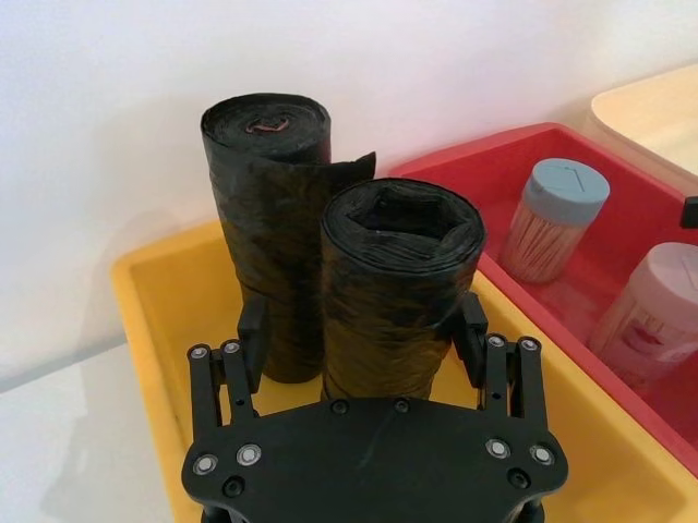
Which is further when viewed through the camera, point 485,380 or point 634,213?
point 634,213

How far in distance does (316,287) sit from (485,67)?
22.8 centimetres

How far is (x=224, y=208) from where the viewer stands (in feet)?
0.55

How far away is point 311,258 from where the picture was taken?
0.18 m

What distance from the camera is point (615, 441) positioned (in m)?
0.18

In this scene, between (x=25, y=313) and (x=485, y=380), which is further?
(x=25, y=313)

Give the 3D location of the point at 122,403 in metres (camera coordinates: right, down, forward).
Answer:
(-0.134, 0.084, 0.253)

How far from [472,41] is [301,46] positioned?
131mm

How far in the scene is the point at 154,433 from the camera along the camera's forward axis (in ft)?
0.55

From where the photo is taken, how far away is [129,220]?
24.4 centimetres

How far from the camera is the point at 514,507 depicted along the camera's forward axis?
0.296 ft

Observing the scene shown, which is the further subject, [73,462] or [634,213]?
[634,213]

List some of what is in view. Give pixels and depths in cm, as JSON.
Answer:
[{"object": "yellow bin", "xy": [132, 274], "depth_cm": 23.5}, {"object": "garbage bag", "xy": [398, 283], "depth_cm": 11.3}]

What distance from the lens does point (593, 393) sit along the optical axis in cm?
18.6

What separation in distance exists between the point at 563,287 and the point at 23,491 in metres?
0.36

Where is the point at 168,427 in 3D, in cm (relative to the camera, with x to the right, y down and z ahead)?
(-7.1, 6.5, 16.9)

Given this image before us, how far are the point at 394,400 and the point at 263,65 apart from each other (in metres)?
0.19

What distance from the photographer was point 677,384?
0.877 feet
